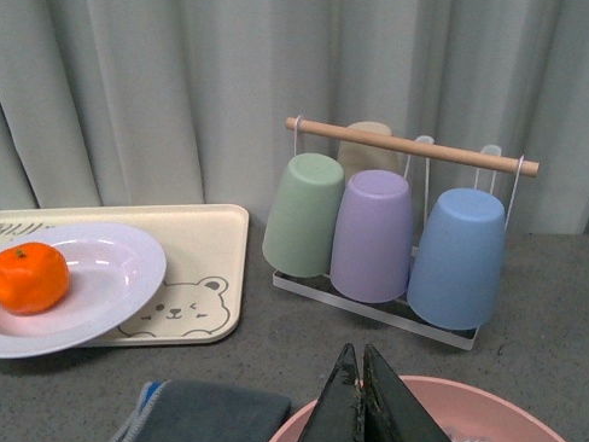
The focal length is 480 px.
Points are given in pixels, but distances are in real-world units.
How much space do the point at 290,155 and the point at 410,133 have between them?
153 millimetres

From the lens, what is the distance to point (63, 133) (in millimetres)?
623

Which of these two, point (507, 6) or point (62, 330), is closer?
point (62, 330)

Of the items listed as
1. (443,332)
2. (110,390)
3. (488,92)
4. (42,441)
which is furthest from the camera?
(488,92)

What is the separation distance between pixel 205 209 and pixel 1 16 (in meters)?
0.319

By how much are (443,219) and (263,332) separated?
0.218 meters

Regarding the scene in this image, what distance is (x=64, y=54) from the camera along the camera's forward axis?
598mm

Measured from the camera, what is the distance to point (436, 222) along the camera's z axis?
1.302 ft

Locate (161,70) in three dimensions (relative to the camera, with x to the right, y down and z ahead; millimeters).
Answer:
(-158, -177, 583)

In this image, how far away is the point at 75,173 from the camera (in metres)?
0.659

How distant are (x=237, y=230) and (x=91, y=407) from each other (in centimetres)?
30.4

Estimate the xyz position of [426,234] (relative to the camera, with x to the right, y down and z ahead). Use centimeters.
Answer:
(11.3, 1.2, 40.9)

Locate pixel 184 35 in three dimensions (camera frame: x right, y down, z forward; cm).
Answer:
(-13.0, -21.7, 58.0)

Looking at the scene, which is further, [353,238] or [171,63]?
[171,63]

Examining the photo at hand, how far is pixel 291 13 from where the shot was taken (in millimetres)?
535

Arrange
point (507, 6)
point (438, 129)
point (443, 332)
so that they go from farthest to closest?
point (438, 129)
point (507, 6)
point (443, 332)

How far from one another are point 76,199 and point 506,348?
584mm

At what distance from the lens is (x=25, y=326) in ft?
1.627

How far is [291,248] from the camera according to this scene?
47.4cm

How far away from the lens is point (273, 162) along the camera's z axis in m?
0.631

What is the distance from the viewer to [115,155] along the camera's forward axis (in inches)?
25.79

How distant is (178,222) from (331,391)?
61.7 cm

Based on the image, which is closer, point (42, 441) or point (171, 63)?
point (42, 441)
